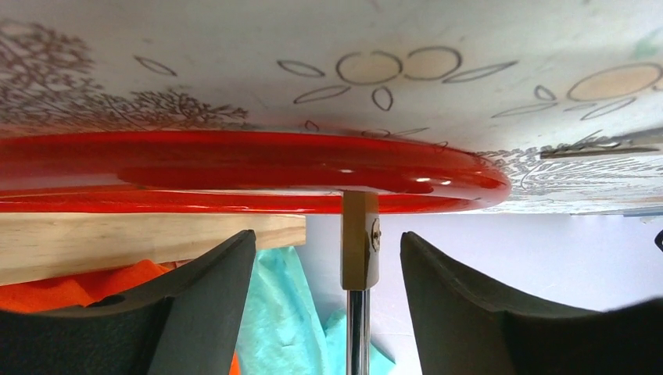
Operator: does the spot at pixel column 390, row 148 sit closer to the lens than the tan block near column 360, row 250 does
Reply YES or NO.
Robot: YES
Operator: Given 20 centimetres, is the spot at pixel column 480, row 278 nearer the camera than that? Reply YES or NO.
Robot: YES
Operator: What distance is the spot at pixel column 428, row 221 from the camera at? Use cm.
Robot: Depth: 58.1 centimetres.
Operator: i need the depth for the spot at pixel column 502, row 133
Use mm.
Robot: Somewhere near 69 millimetres.
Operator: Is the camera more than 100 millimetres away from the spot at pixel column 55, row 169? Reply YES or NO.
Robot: NO
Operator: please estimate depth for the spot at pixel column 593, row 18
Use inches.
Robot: Estimated at 1.2 inches.
